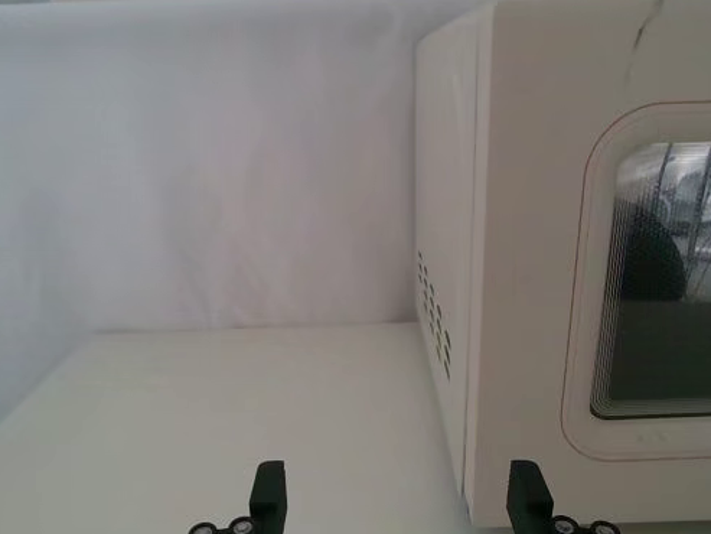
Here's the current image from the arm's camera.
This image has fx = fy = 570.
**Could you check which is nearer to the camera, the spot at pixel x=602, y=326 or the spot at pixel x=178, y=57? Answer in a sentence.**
The spot at pixel x=602, y=326 is nearer the lens.

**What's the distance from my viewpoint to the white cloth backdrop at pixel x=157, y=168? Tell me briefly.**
Maybe 51.2 centimeters.

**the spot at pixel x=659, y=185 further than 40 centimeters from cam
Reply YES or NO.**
NO

